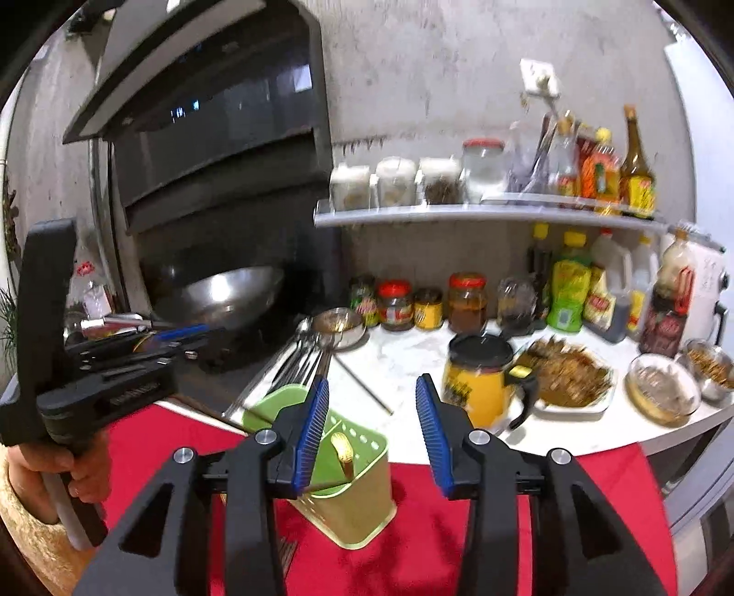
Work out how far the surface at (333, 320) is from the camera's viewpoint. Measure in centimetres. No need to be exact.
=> The surface at (333, 320) lies at roughly 66cm from the camera.
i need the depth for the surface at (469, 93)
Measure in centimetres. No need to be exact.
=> The surface at (469, 93) appears at a camera distance of 46cm.
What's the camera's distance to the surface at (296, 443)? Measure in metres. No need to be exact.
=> Relative to the camera, the surface at (296, 443) sits at a depth of 0.08m.
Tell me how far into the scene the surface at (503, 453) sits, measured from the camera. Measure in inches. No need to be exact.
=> Along the camera's viewing axis, the surface at (503, 453) is 3in out.
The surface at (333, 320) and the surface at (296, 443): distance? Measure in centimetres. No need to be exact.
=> Going straight from the surface at (333, 320) to the surface at (296, 443) covers 58cm.
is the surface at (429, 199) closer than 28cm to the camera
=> no
